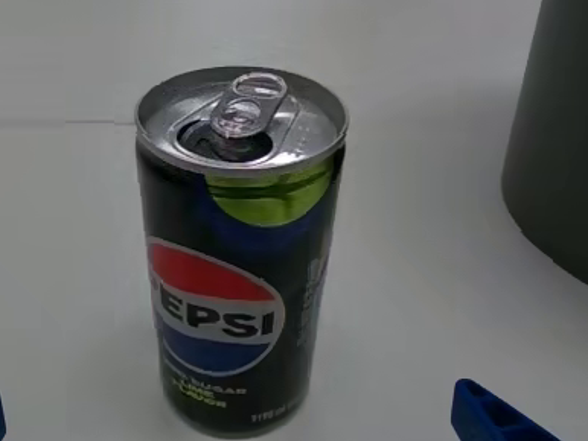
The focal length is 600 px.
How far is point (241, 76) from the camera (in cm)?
15.8
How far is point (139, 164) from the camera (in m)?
0.143
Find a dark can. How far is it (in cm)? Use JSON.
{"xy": [242, 250], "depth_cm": 13.9}
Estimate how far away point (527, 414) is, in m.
0.203
